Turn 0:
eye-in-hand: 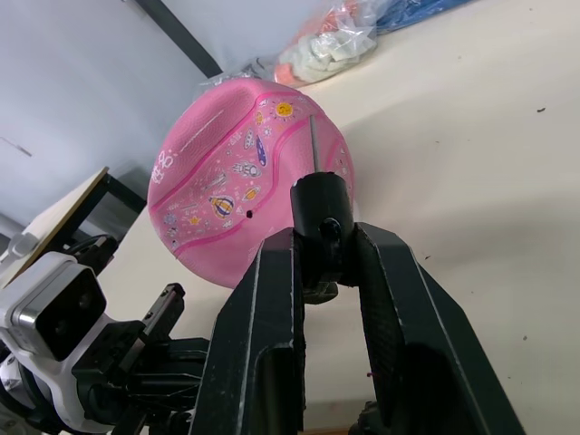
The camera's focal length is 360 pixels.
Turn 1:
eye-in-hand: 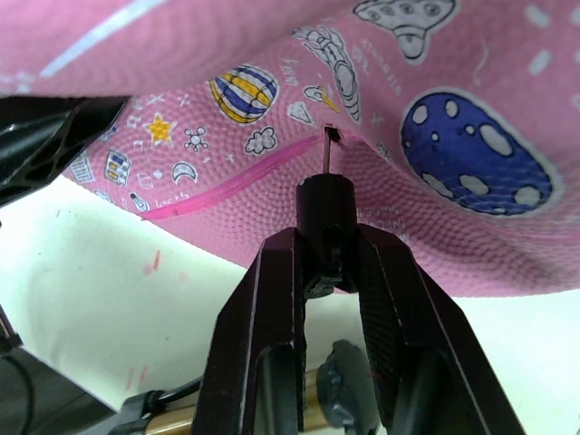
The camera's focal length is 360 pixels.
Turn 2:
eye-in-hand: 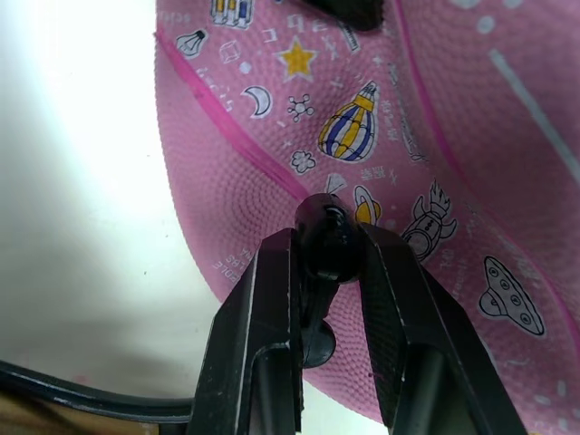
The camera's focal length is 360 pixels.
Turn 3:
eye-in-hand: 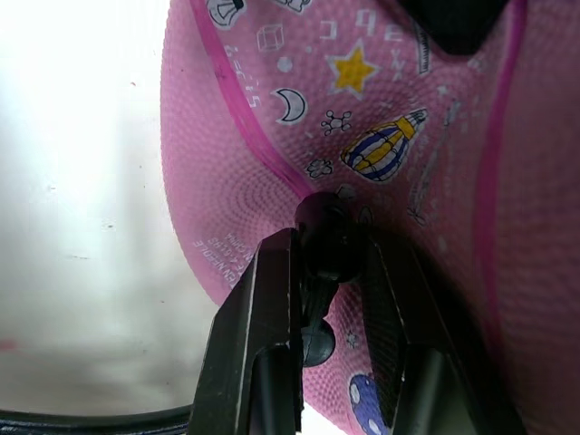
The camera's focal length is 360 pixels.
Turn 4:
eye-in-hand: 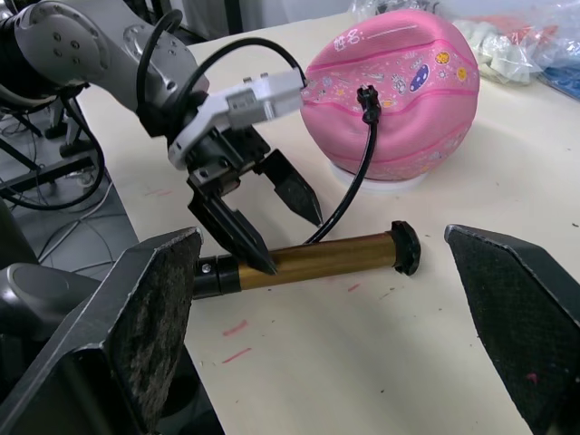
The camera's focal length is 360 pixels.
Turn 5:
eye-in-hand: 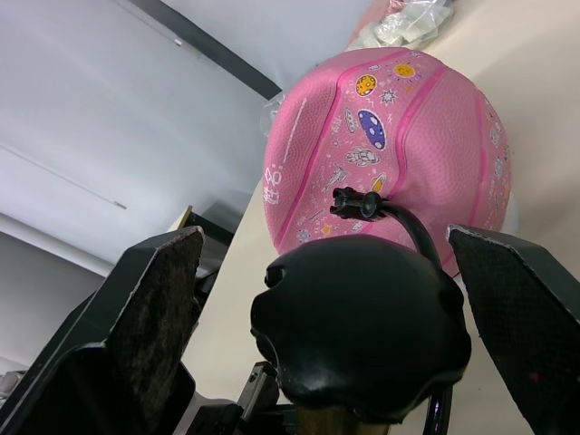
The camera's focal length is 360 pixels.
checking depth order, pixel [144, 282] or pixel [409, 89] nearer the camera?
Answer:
pixel [144, 282]
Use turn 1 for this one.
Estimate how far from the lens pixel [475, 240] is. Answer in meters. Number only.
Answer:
0.098
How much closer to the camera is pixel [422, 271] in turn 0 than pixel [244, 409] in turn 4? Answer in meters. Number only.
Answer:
0.154
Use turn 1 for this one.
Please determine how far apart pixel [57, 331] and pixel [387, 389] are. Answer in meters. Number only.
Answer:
0.319
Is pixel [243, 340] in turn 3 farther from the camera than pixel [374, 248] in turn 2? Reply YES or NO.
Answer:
NO
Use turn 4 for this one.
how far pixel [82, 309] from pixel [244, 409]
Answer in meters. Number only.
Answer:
0.198
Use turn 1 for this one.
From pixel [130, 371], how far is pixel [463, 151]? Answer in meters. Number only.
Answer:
0.291
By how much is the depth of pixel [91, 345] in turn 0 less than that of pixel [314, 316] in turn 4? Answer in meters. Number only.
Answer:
0.067
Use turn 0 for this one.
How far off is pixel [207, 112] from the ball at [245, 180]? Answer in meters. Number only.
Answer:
0.062
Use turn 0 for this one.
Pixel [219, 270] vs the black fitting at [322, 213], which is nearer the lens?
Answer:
black fitting at [322, 213]
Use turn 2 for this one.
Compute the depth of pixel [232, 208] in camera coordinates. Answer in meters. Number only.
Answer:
0.110
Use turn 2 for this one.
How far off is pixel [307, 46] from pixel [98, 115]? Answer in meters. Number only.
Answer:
0.105
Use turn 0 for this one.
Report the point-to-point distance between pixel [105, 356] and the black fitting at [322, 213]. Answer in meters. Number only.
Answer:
0.169
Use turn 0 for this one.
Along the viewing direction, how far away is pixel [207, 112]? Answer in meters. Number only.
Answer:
0.278
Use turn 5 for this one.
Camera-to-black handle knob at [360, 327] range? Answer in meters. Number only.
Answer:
0.066
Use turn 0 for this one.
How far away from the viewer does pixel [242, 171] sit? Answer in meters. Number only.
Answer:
0.299
